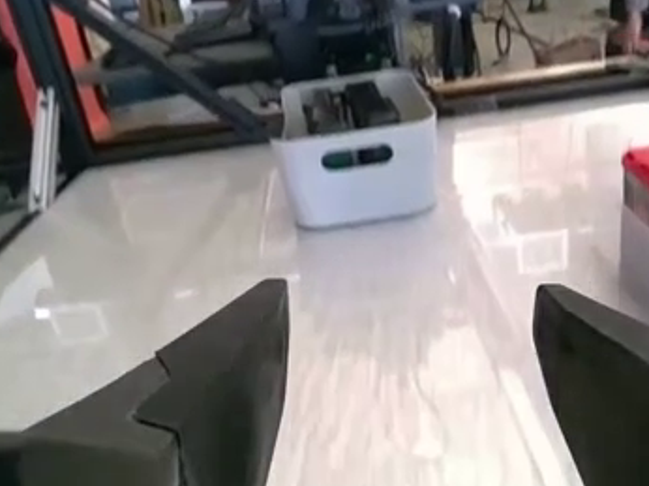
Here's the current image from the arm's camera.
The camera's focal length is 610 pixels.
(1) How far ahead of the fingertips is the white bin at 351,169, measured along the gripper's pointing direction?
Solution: 15.6 in.
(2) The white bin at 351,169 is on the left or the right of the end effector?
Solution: Left, as far as I can tell.
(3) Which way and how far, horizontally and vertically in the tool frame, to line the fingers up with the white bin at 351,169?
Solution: It's 0.6 in to the left and 3.9 in down in the gripper's frame.
